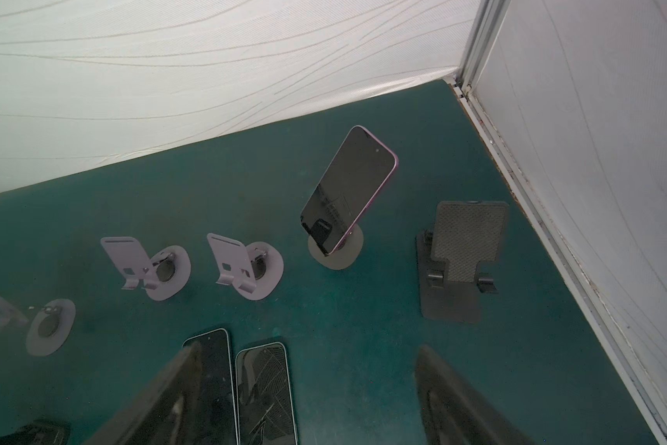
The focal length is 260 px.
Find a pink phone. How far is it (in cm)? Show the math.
Pixel: (362, 166)
Edge pixels: (311, 236), (379, 140)
Apparent size = √((379 − 311)² + (236 − 140)²) = 118 px
Real size ≈ 14.3 cm
Distance from the camera = focal length × real size / apparent size = 260 × 14.3 / 118 = 31.5 cm
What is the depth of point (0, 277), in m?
0.506
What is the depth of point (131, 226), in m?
0.503
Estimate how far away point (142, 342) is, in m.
0.400
